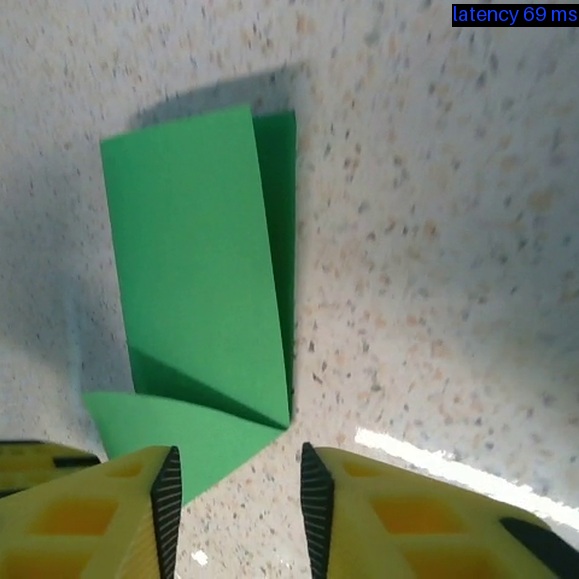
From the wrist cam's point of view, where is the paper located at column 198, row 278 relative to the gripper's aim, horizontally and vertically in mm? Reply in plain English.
15 mm to the left and 0 mm up in the gripper frame.
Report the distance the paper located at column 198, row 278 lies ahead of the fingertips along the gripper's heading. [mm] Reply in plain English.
Close to 91 mm.
